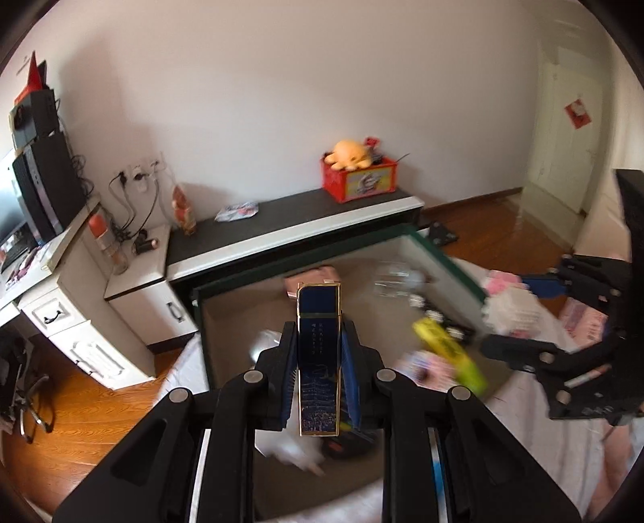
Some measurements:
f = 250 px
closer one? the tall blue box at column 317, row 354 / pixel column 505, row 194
The tall blue box at column 317, row 354.

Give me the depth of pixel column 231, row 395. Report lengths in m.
0.068 m.

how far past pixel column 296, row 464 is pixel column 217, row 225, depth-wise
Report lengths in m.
0.895 m.

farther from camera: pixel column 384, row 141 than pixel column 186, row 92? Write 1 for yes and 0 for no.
1

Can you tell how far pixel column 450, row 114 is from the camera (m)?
1.254 m.

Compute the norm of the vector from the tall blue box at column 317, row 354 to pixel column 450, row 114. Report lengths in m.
1.792 m.

